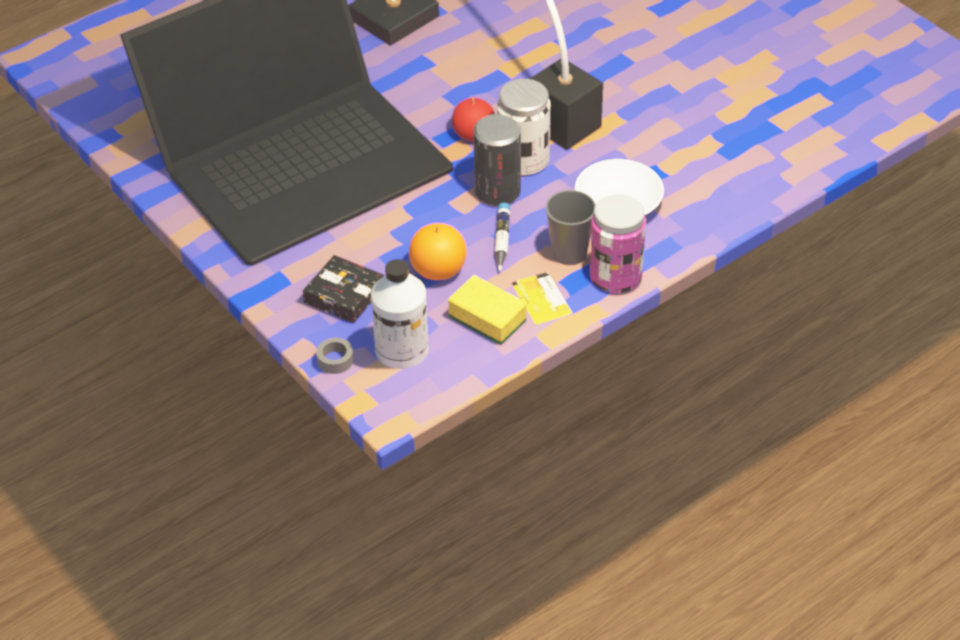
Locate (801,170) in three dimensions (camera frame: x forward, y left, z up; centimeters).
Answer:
(279.4, -46.3, 21.5)

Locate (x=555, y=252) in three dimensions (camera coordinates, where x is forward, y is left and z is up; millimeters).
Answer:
(2658, -104, 93)

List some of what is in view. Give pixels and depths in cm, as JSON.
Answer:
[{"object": "card", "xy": [541, 298], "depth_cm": 262.1}, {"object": "laptop", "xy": [274, 120], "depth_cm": 285.8}]

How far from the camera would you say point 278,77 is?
9.325 ft

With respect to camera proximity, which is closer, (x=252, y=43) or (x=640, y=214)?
(x=640, y=214)

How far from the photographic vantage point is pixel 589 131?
9.332 feet

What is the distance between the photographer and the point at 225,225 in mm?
2712

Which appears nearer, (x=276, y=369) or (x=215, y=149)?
(x=215, y=149)

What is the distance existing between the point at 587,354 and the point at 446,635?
2.133 feet

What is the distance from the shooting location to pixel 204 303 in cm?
358.1

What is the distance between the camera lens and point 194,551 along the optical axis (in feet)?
10.46

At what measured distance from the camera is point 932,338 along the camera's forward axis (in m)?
3.50

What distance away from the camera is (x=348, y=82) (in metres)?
2.90

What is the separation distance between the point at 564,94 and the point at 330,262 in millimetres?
431

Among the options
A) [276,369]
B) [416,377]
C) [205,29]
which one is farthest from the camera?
[276,369]

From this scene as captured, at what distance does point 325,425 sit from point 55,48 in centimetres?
80.6

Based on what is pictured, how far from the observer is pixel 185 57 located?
2.76 metres

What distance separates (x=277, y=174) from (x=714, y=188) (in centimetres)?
62.6
